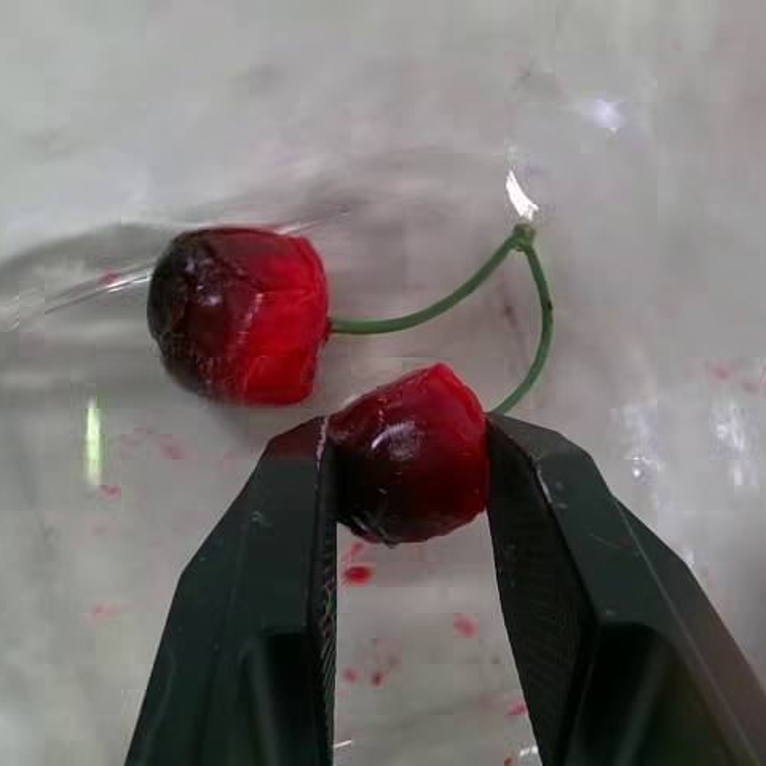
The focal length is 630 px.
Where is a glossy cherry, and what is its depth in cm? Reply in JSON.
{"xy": [399, 428], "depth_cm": 9.1}
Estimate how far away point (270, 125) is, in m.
0.118
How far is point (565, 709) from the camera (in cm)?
6.6
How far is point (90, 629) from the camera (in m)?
0.121
